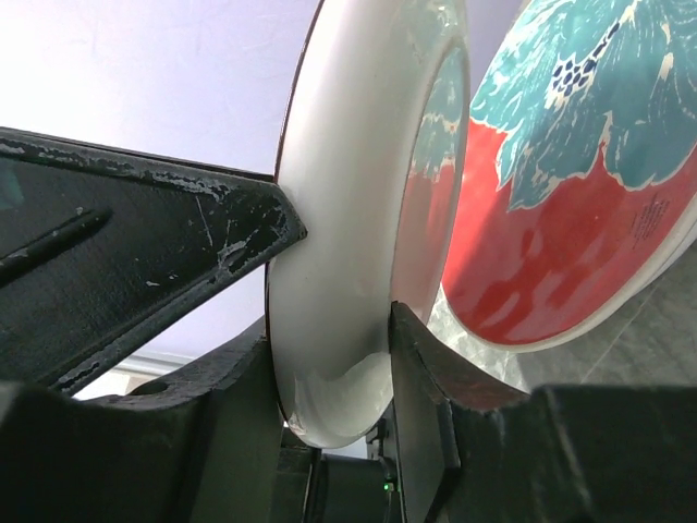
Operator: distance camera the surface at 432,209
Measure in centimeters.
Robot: ~19.2cm
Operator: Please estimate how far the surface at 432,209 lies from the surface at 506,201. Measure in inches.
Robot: ~3.8in
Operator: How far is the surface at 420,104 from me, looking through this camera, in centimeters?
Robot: ~10.5cm
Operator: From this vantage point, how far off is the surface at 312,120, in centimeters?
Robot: ~9.2cm
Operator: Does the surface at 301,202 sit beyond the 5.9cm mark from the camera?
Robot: Yep
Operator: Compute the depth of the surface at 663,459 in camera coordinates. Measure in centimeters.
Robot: ~3.0cm
